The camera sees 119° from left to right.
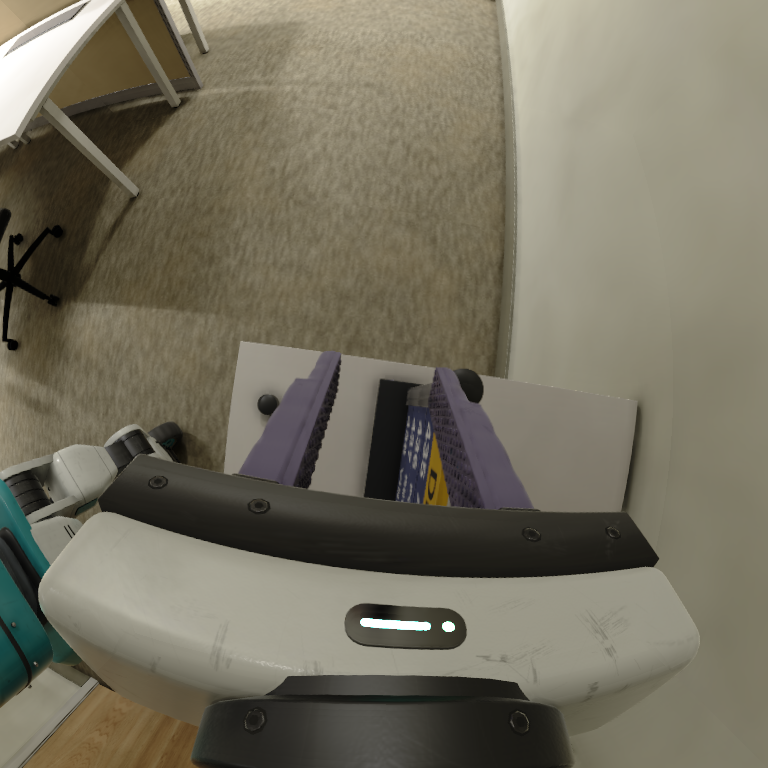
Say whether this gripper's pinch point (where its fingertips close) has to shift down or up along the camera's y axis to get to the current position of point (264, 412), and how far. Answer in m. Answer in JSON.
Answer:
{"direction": "down", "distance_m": 0.040}

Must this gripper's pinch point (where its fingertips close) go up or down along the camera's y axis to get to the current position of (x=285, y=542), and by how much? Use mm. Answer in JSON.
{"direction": "down", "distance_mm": 32}

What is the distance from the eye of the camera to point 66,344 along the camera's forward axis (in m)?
1.162

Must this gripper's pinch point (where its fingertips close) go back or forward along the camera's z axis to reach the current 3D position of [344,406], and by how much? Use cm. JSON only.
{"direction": "forward", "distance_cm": 27.0}

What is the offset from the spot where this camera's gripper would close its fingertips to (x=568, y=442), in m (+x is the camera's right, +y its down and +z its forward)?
(0.273, 0.090, 0.287)

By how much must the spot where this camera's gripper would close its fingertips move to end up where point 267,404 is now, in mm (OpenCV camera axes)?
(-150, 29, 247)

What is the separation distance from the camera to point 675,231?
0.432 meters

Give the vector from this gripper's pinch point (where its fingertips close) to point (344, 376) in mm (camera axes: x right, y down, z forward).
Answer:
(-53, -7, 272)

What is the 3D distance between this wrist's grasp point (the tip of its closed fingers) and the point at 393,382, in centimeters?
25.7

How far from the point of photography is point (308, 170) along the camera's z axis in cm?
125.5

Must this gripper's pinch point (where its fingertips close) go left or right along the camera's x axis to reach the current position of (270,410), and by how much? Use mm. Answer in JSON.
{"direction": "left", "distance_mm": 146}

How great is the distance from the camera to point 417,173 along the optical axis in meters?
1.279

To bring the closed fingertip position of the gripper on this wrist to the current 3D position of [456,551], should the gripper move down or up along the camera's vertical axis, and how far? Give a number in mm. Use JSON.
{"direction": "down", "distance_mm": 36}

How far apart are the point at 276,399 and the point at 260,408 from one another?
0.079 ft

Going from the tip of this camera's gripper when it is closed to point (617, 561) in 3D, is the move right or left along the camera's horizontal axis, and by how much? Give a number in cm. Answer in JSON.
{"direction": "right", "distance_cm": 5.1}

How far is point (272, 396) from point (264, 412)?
0.023m

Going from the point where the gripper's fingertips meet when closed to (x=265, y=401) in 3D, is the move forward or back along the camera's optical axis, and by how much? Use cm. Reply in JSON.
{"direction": "forward", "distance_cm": 24.7}

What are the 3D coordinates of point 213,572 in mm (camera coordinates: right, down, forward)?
(-28, 31, 51)

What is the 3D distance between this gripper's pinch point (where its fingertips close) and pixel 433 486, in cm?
9.9

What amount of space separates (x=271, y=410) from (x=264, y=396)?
20 millimetres
